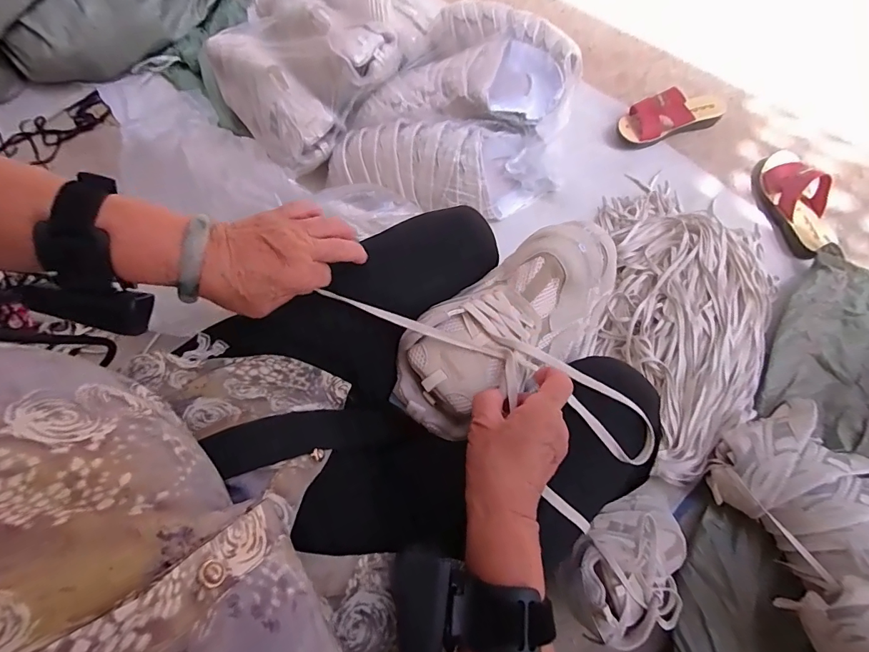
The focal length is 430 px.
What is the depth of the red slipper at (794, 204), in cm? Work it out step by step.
Edge pixels: (774, 152), (827, 245)
Real span across the view ≈ 20.5 cm
Span in pixels = sqrt((827 - 774)^2 + (245 - 152)^2) = 107 px
Depth = focal length * real span / span in pixels = 430 * 20.5 / 107 = 82.4 cm
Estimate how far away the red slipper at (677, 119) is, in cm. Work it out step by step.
Edge pixels: (617, 131), (722, 100)
Real span across the view ≈ 22.6 cm
Span in pixels = sqrt((722 - 617)^2 + (131 - 100)^2) = 109 px
Depth = focal length * real span / span in pixels = 430 * 22.6 / 109 = 89.2 cm
